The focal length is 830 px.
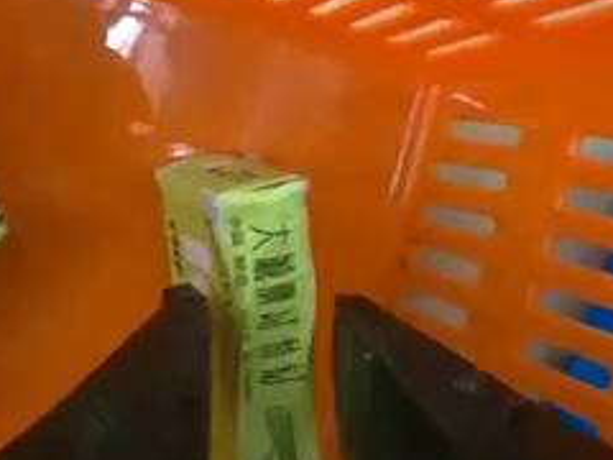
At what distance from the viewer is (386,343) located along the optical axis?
0.092 metres

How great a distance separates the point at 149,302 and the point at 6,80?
0.134ft

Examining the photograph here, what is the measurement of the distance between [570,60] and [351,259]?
4.7cm

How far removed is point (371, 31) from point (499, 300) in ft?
0.139

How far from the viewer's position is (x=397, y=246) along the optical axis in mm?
143

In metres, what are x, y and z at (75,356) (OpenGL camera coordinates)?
(-0.036, -0.020, -0.127)

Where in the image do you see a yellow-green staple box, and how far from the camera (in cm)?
(256,359), 10.1 cm

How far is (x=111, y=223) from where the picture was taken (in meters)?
0.124

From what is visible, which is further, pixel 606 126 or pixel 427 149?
pixel 427 149

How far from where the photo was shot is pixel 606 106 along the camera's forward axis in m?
0.109

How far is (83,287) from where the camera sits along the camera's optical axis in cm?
12.5

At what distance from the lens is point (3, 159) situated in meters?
0.116

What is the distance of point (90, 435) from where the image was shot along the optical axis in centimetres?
6.7

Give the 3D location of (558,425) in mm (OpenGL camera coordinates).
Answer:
(21, -16, -74)

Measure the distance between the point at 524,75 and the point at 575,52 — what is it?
0.037 feet

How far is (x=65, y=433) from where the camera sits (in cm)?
6.7

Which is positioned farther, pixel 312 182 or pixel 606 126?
pixel 312 182
